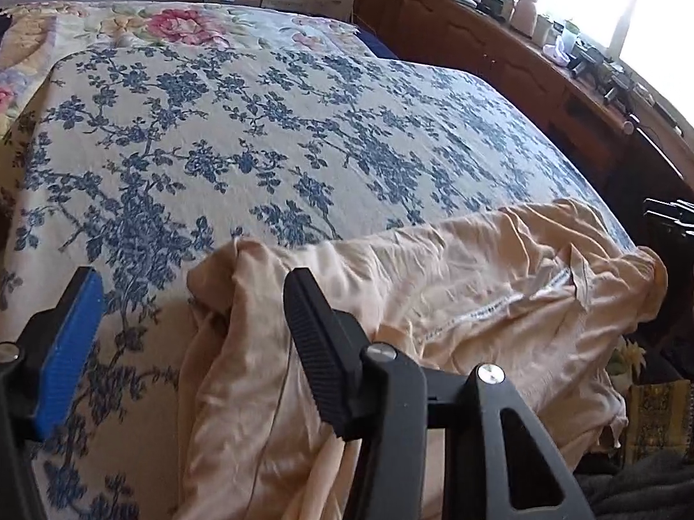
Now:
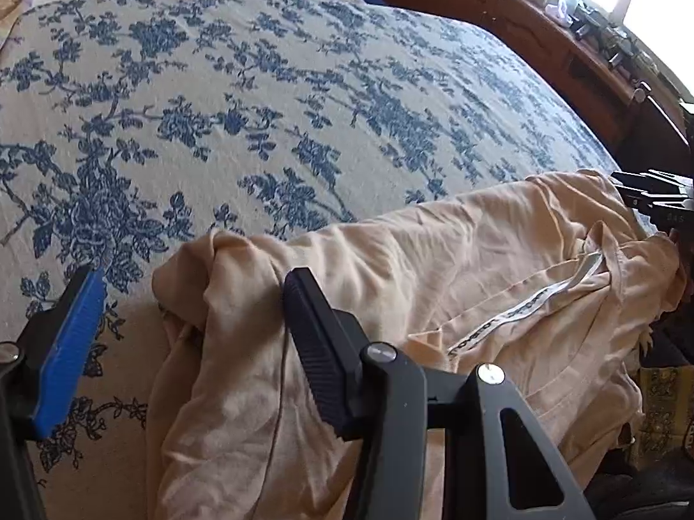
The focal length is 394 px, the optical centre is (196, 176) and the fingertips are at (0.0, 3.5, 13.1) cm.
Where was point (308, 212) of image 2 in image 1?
[305, 234]
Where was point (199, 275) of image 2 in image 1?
[224, 272]
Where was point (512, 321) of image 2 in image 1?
[473, 320]
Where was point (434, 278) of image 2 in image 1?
[406, 285]
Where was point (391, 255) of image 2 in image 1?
[371, 264]
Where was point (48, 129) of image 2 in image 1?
[94, 163]
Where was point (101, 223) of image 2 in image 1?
[142, 238]
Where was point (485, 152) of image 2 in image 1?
[463, 187]
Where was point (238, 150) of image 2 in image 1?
[250, 185]
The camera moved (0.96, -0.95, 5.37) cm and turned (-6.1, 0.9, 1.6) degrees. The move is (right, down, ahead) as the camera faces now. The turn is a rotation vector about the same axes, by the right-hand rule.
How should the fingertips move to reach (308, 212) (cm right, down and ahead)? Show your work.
Same point in image 1: (305, 234)
Lens distortion: small
With the camera's turn undone = (305, 234) rotated by (6.1, -0.9, -1.6) degrees = (298, 189)
Disparity in y = 189 − 212 = -23 px
Pixels from centre = 189 − 176 = 13 px
Depth = (focal length × move down − pixels from centre × move ahead) ÷ disparity = (394 × (-0.95) − 13 × 5.37) ÷ (-23) = (-374.3 − 69.81) ÷ (-23) = -444.11 ÷ (-23) = 19.3 cm
Right of the camera ≈ 5.7 cm
Down from the camera ≈ 1.8 cm
From the fingertips = (right, down, depth) − fingertips = (5.7, 1.8, 19.3) − (0.0, 3.5, 13.1) = (5.7, -1.7, 6.2) cm
If I closed now, would that point be between the fingertips? no
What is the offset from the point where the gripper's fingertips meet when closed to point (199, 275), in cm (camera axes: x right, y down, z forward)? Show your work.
Same point in image 1: (224, 272)
Lens distortion: small
With the camera's turn undone = (224, 272) rotated by (6.1, -0.9, -1.6) degrees = (219, 228)
Disparity in y = 228 − 275 = -47 px
Pixels from centre = 228 − 176 = 52 px
Depth = (focal length × move down − pixels from centre × move ahead) ÷ disparity = (394 × (-0.95) − 52 × 5.37) ÷ (-47) = (-374.3 − 279.24) ÷ (-47) = -653.54 ÷ (-47) = 13.9 cm
Right of the camera = (x − centre x) × depth ÷ focal length = (199 − 196) × 13.9 ÷ 394 = 0.1 cm
Down from the camera = (y − centre y) × depth ÷ focal length = (275 − 176) × 13.9 ÷ 394 = 3.5 cm
From the fingertips = (right, down, depth) − fingertips = (0.1, 3.5, 13.9) − (0.0, 3.5, 13.1) = (0.1, 0.0, 0.8) cm
If I closed now, would that point be between the fingertips? maybe
